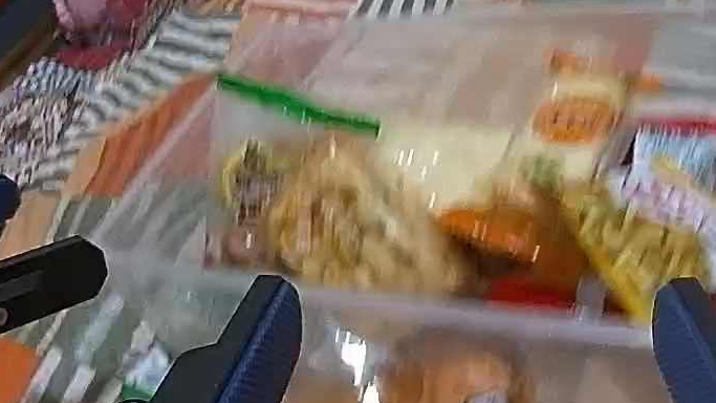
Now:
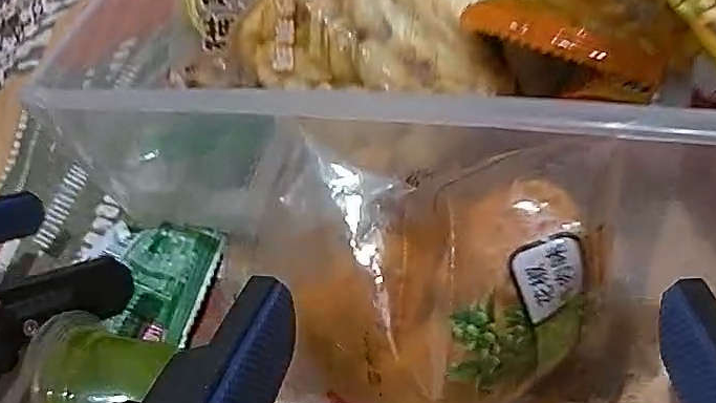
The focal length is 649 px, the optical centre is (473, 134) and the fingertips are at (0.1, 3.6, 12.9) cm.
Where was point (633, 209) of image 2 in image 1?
[550, 374]
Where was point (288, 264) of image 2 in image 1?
[310, 401]
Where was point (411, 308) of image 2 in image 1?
out of view
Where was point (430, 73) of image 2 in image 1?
[413, 267]
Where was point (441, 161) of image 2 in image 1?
[420, 339]
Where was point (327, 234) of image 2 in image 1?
[340, 384]
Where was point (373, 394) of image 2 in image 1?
out of view
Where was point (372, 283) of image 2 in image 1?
out of view
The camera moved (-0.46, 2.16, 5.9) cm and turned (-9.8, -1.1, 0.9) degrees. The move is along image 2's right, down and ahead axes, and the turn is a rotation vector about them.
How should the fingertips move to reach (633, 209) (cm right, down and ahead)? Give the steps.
Match in image 1: (550, 374)
Lens distortion: small
Corrected for the turn = (550, 374) rotated by (9.8, 1.1, -0.9) degrees = (562, 253)
Disparity in x = 562 − 633 = -71 px
Pixels from centre = 562 − 473 = 89 px
Depth = (focal length × move right − pixels from centre × move ahead) / disparity = (649 × (-0.46) − 89 × 5.9) / (-71) = (-298.54 − 525.1) / (-71) = -823.64 / (-71) = 11.6 cm
Right of the camera = (x − centre x) × depth / focal length = (633 − 473) × 11.6 / 649 = 2.9 cm
Down from the camera = (y − centre y) × depth / focal length = (209 − 134) × 11.6 / 649 = 1.3 cm
Offset = (right, down, depth) − fingertips = (2.9, 1.3, 11.6) − (0.1, 3.6, 12.9) = (2.8, -2.3, -1.3) cm
Between the fingers? no
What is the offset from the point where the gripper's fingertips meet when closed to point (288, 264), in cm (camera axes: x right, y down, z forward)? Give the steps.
Match in image 1: (310, 401)
Lens distortion: too large to triangulate
Depth by eye ≈ 12.5 cm
Right of the camera ≈ -3.7 cm
Down from the camera ≈ 2.6 cm
Offset = (right, down, depth) − fingertips = (-3.7, 2.6, 12.5) − (0.1, 3.6, 12.9) = (-3.8, -1.0, -0.4) cm
Between the fingers? maybe
